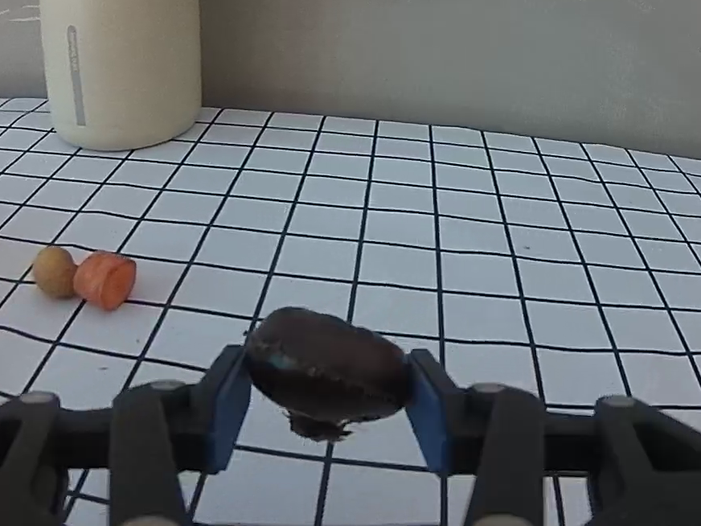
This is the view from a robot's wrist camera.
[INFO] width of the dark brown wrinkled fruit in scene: 3 cm
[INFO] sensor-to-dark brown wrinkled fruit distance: 13 cm
